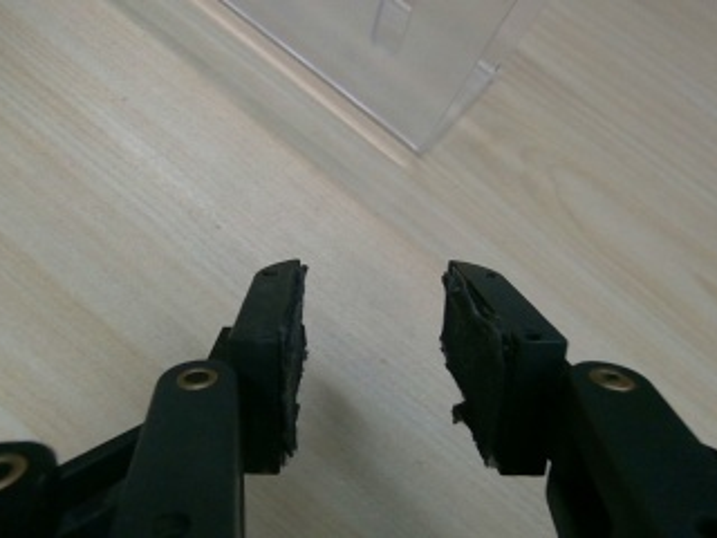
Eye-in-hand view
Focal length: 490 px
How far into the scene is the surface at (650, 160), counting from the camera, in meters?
Estimated at 0.218 m.
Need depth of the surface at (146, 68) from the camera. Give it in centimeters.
About 16.1 cm from the camera.
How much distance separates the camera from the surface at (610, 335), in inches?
About 6.7 in from the camera.
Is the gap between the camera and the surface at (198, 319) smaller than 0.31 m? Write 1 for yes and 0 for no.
1
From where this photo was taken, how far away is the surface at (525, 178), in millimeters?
Its depth is about 191 mm.
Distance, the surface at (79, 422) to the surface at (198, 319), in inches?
Looks like 1.5 in.
